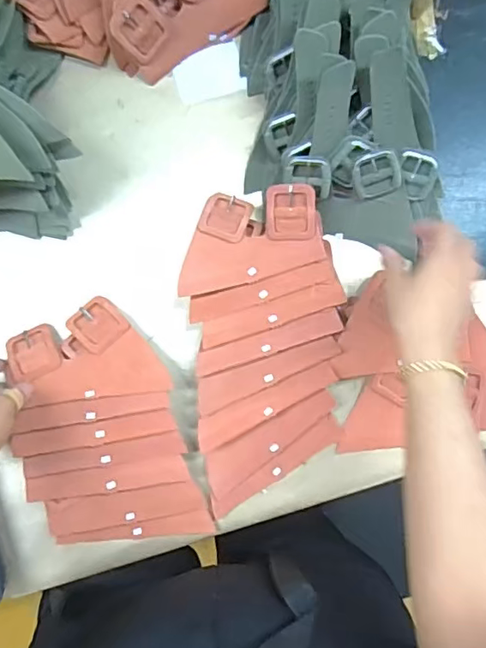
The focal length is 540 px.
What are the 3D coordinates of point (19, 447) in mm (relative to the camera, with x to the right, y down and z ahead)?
(-206, 114, 500)

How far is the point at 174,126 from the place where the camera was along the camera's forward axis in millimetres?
557

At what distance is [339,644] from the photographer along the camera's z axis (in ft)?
1.309

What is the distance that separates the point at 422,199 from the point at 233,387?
0.859ft

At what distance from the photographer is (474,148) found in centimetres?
54.6

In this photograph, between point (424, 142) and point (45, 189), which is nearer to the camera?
point (45, 189)

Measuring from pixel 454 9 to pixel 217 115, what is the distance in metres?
0.267

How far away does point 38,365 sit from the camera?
0.511m

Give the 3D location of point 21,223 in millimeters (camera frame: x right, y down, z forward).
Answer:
(-215, -97, 526)

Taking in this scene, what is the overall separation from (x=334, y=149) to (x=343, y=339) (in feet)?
0.599

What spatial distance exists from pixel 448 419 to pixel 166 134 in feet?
1.280

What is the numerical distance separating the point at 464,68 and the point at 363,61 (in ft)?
0.541

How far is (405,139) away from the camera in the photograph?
0.494m

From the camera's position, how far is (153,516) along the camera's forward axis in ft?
1.719

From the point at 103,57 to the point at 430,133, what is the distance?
33.7cm

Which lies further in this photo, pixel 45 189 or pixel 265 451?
pixel 265 451

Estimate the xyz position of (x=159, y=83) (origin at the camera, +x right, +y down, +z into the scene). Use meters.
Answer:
(-0.087, -0.249, 0.554)

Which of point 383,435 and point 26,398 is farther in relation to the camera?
point 383,435

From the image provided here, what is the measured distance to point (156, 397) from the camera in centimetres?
50.7

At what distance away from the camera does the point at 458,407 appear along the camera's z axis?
1.275 feet

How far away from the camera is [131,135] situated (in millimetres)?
555
